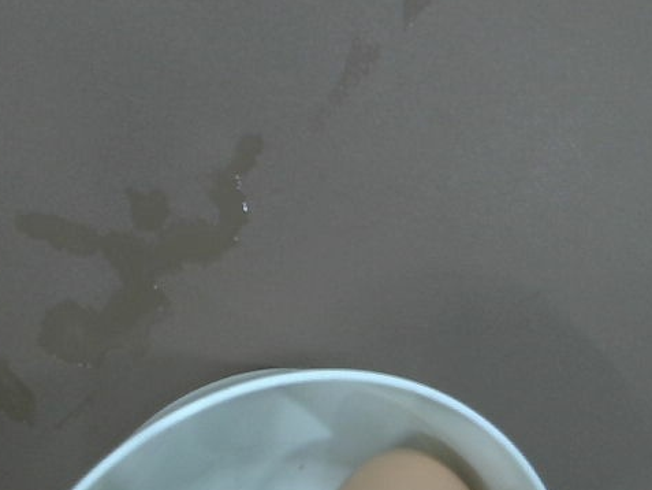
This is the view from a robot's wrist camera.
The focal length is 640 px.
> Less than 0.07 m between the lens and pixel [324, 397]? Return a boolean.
false
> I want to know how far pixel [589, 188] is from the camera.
about 0.186 m
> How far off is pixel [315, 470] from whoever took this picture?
about 0.167 m
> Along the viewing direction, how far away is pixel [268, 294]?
about 0.163 m
